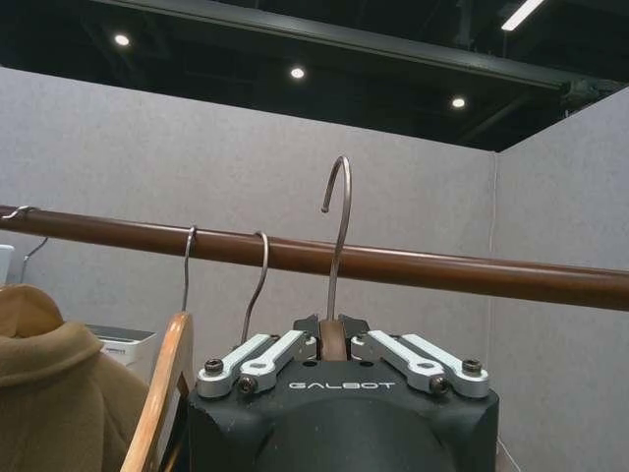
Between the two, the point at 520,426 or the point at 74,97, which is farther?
the point at 74,97

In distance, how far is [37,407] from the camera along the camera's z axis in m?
0.336

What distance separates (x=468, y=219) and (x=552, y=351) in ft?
1.910

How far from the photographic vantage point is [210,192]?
6.221 ft

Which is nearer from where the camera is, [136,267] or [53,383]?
[53,383]

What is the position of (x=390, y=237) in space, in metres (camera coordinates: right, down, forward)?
(0.357, -0.002, 1.705)

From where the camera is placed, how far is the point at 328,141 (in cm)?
197.2

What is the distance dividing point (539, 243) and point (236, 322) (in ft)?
4.208

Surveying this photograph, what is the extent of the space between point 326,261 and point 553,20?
3.939 m

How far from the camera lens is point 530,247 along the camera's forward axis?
4.158 feet

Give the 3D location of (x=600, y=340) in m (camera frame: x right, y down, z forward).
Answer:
(0.785, 0.278, 1.030)

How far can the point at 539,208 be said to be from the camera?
125.9 centimetres

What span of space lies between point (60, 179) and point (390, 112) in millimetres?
2562

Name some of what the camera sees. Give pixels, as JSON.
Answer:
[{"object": "hanger", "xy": [337, 246]}]

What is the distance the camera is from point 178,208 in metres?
1.874

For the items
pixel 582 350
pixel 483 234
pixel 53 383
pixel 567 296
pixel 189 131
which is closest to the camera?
pixel 567 296

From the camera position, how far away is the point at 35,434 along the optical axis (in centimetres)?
33.4

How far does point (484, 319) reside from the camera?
1.491m
